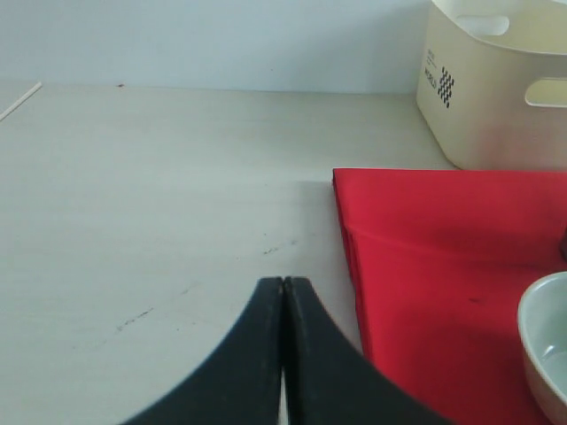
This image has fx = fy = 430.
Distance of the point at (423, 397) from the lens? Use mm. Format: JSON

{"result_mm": 264}

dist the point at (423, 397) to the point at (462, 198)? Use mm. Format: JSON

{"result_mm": 213}

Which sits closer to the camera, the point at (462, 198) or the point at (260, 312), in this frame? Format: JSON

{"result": "point at (260, 312)"}

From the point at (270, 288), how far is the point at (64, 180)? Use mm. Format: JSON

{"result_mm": 425}

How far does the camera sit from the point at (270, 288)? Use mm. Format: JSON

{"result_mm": 107}

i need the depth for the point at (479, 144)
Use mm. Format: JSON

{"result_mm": 474}

